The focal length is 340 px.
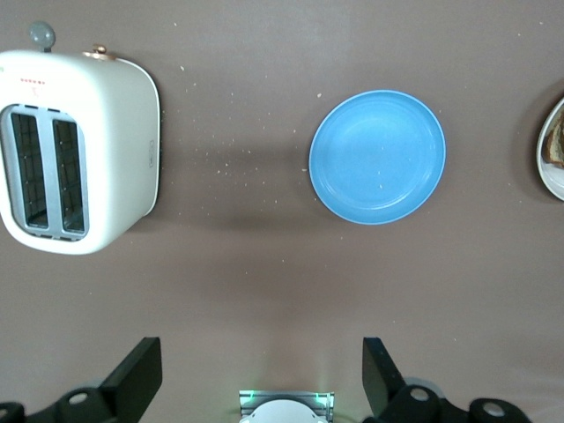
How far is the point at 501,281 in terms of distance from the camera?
0.600m

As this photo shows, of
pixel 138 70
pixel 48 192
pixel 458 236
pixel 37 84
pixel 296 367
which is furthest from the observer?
pixel 296 367

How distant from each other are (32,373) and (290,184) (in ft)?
2.174

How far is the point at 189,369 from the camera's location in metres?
0.685

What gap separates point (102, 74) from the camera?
0.366 meters

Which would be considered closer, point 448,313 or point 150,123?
point 150,123

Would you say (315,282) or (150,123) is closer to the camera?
(150,123)

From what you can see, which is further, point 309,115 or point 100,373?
point 100,373

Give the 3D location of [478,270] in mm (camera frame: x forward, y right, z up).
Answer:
(593, 337, -97)

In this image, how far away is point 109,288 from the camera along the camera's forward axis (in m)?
0.616

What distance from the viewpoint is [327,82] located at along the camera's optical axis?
48.5 centimetres

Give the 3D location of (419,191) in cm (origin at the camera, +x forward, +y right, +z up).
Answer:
(52.8, 20.9, 3.7)

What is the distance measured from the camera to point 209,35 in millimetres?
464

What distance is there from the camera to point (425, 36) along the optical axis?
46.2 centimetres

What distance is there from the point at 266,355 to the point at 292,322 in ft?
0.309

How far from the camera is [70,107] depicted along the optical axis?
13.50 inches

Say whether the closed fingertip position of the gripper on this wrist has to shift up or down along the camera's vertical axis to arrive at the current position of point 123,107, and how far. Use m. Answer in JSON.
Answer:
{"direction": "up", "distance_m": 0.186}

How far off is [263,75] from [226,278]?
34.2 centimetres

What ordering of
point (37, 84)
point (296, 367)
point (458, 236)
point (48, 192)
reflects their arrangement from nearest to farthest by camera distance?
point (37, 84)
point (48, 192)
point (458, 236)
point (296, 367)

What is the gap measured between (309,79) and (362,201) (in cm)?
20.0

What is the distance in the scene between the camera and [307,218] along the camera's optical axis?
0.561m

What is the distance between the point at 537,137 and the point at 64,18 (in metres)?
0.696

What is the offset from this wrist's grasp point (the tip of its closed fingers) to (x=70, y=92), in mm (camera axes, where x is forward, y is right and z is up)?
(174, -205, 185)

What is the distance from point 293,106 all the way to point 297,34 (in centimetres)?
9.4

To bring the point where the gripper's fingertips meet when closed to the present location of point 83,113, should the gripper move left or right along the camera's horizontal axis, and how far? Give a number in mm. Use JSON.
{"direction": "left", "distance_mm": 195}

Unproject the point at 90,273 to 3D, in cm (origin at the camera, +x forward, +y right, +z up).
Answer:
(60.4, -34.7, -10.4)

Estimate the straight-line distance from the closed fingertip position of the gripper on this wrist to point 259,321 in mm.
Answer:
495
